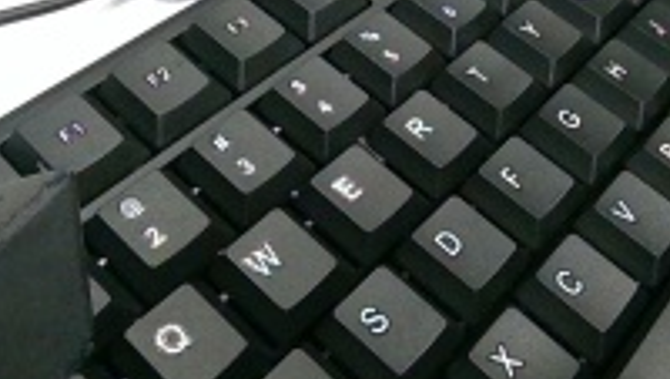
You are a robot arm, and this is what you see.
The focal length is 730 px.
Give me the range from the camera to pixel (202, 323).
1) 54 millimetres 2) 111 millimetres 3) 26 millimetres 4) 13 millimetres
2
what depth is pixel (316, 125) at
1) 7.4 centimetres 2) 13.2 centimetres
2
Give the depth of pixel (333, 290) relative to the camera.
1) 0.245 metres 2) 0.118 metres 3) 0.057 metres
2
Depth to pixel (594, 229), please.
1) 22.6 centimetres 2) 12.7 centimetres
2
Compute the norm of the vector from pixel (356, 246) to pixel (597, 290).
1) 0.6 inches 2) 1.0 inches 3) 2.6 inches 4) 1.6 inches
4
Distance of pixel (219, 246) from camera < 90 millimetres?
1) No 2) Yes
1
